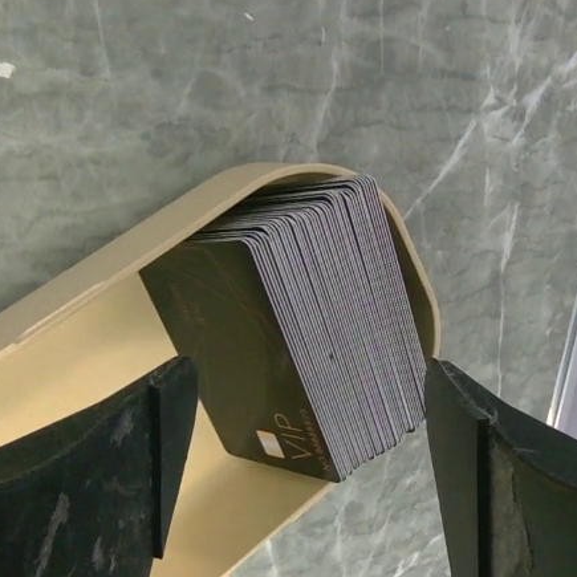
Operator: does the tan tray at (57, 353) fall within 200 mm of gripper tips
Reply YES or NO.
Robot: YES.
